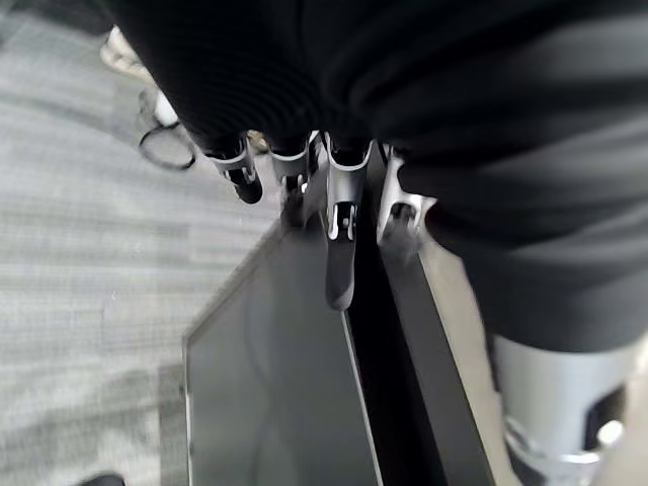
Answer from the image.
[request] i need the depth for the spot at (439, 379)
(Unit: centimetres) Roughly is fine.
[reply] approx. 13 cm
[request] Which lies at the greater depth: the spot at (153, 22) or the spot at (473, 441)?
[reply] the spot at (473, 441)
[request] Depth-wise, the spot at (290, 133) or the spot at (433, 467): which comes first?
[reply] the spot at (290, 133)
